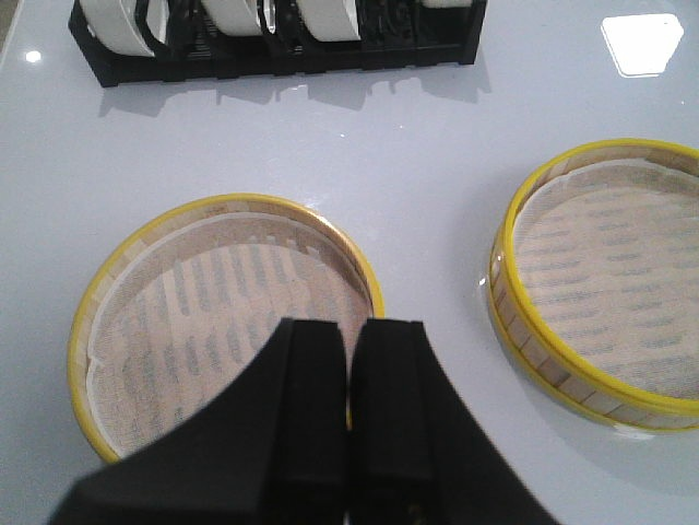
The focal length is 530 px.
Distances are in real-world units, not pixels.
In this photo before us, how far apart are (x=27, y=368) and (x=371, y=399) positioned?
43.8cm

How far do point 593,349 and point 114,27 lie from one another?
1.668 feet

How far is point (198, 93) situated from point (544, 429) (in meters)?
0.457

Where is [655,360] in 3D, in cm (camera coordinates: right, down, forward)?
(21.4, 8.6, 37.9)

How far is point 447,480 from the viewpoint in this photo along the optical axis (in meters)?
0.071

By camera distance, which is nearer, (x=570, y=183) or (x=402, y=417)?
(x=402, y=417)

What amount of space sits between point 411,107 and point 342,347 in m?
0.479

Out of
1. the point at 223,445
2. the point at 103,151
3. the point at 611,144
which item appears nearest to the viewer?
the point at 223,445

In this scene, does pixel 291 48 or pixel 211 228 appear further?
pixel 291 48

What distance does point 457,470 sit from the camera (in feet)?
0.238

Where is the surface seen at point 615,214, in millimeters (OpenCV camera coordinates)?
(218, -19, 443)

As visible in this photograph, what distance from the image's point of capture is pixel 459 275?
0.456 meters

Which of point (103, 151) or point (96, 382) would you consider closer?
point (96, 382)

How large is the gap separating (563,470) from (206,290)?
0.975 ft

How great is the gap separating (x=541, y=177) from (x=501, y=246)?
0.240 feet

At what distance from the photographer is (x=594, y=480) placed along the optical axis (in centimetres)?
37.3

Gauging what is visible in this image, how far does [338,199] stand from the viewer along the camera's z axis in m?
0.502

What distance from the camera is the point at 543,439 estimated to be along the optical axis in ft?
1.271

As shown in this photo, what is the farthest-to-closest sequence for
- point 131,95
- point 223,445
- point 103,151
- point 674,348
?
point 131,95 > point 103,151 > point 674,348 > point 223,445

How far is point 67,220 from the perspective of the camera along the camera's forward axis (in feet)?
1.633

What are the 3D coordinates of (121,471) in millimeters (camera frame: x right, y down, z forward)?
(-28, 28, 66)

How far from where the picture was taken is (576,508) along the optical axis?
36.5cm

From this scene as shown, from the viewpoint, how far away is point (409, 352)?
102mm
